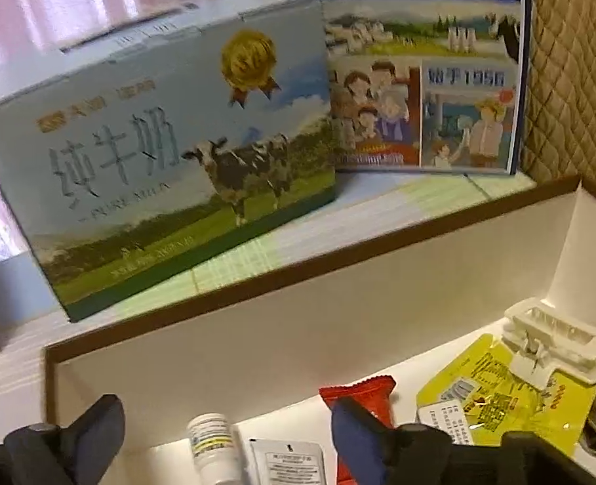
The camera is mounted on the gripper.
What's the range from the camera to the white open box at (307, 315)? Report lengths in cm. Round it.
26
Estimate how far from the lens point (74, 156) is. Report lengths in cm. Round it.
31
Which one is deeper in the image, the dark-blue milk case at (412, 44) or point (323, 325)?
dark-blue milk case at (412, 44)
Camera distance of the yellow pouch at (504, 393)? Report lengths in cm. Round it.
28
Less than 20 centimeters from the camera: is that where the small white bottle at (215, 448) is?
No.
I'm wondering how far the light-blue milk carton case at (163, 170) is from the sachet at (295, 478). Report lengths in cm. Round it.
24
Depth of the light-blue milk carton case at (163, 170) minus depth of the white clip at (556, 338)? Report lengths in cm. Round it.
8
